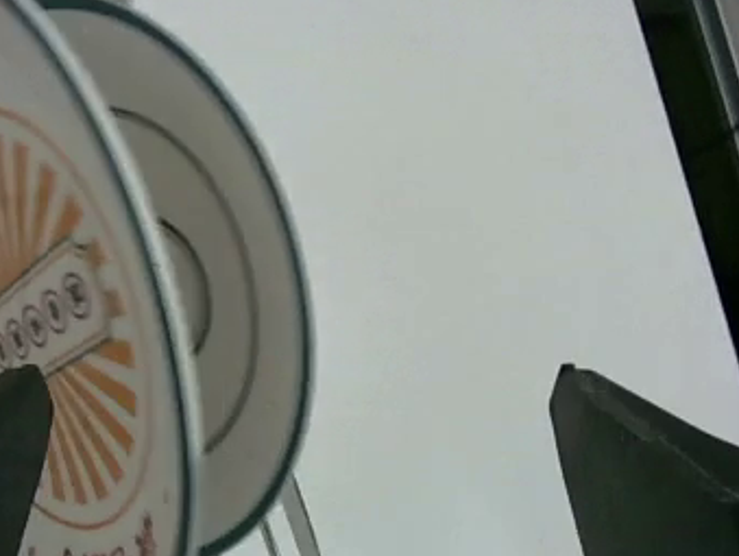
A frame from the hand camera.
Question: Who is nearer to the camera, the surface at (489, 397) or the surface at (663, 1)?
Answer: the surface at (489, 397)

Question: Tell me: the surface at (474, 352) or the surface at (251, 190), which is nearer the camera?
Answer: the surface at (251, 190)

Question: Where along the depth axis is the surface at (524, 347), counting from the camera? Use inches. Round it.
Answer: 19 inches

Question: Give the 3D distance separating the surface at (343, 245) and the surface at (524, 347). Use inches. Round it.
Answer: 5 inches

